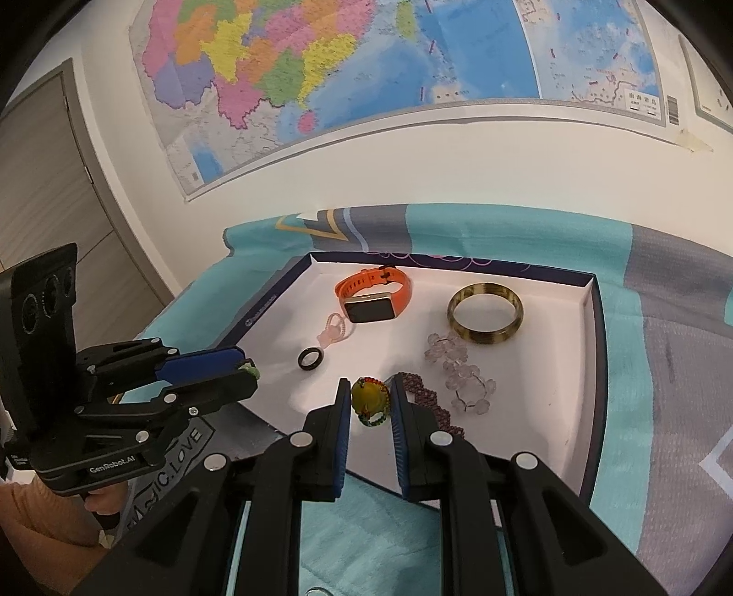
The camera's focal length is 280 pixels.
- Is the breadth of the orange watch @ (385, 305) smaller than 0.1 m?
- yes
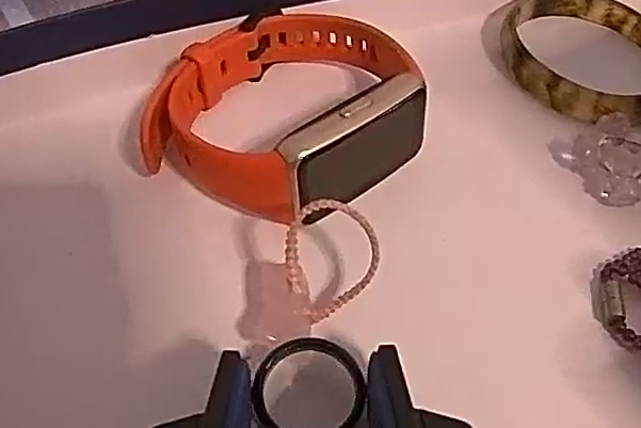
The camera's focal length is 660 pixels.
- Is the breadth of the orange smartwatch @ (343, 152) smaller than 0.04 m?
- no
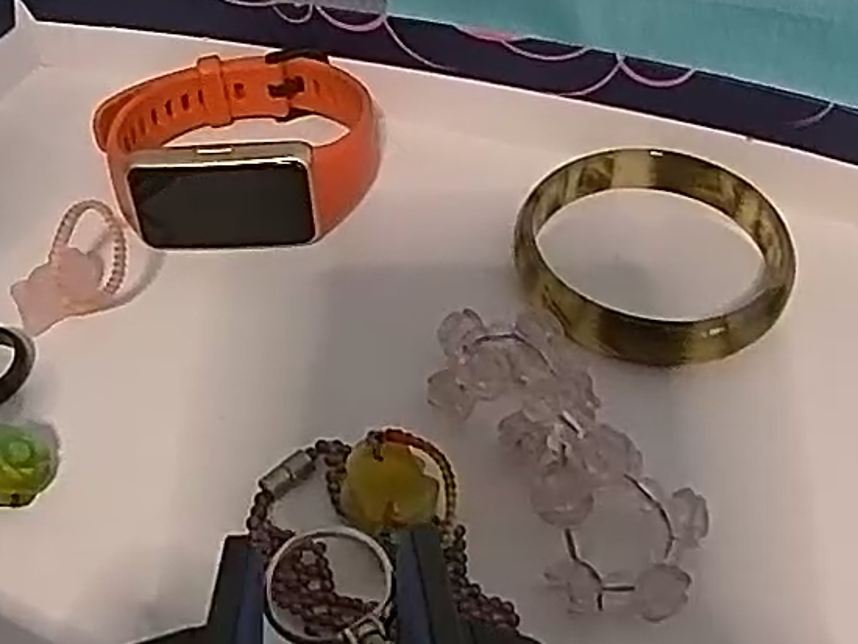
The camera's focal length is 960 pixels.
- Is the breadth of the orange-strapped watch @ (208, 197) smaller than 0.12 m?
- yes
